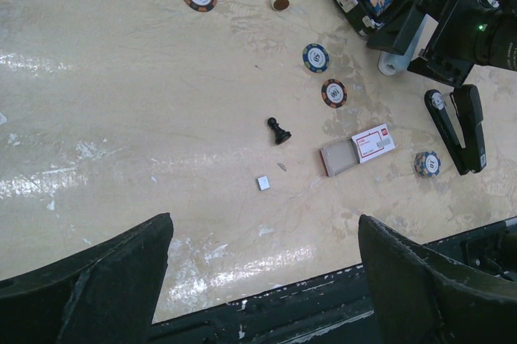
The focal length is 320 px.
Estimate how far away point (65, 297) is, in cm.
7.2
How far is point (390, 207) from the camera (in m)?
0.46
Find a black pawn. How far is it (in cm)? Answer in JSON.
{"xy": [283, 135], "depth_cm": 37.6}
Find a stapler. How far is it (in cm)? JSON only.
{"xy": [466, 152], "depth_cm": 51.0}
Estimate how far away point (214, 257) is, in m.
0.34
